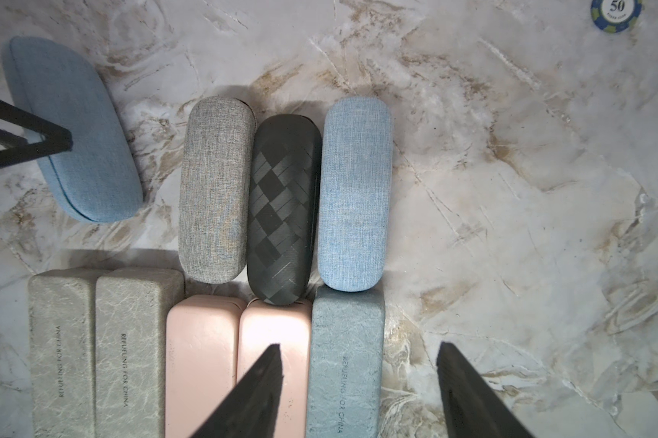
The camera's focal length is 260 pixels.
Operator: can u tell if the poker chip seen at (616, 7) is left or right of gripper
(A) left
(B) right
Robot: B
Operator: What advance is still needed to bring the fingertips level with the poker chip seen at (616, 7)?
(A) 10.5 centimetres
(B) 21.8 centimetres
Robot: B
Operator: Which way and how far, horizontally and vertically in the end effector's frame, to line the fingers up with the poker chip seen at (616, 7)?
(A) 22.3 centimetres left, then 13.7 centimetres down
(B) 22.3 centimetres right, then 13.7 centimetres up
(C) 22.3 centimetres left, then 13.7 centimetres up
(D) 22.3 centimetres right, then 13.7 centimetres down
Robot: B
